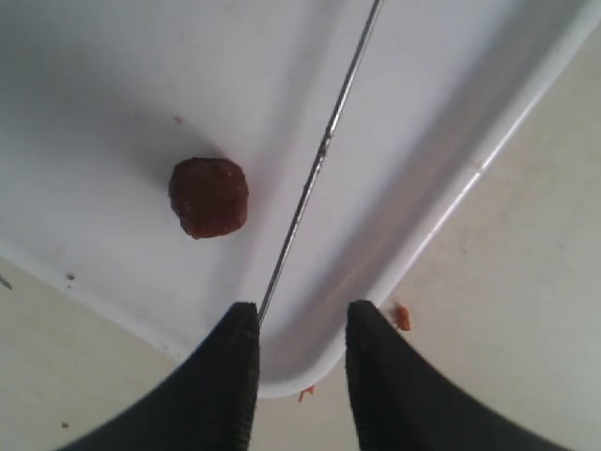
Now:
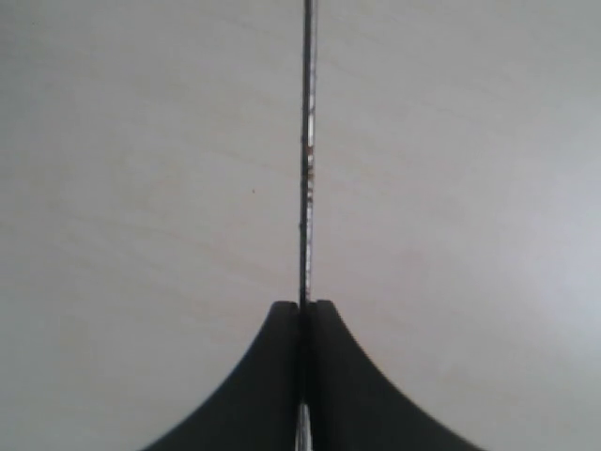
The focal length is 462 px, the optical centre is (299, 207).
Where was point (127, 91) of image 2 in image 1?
[535, 414]
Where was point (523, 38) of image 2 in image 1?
out of view
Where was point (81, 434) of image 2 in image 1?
out of view
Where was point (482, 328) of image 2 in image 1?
out of view
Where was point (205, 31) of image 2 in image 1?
out of view
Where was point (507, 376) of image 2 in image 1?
out of view
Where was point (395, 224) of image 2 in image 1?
out of view
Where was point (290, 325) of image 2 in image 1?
on the gripper
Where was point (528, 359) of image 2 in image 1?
out of view
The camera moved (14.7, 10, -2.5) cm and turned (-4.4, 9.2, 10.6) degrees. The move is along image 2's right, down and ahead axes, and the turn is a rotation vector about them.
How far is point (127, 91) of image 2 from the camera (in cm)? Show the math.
Match in image 1: (535, 414)
Lens distortion: small
With the camera's turn undone = (535, 414) rotated by (4.4, -9.2, -10.6) degrees = (470, 325)
Disparity in x = 470 - 127 = 343 px
Pixels from centre = 470 - 299 = 171 px
Depth = (focal length * move right - pixels from centre * move ahead) / disparity = (462 * 14.7 - 171 * (-2.5)) / 343 = (6791.4 - (-427.5)) / 343 = 7218.9 / 343 = 21.0 cm
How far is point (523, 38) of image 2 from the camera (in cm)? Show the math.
Match in image 1: out of view, so can't triangulate
Estimated depth ~ 22.2 cm
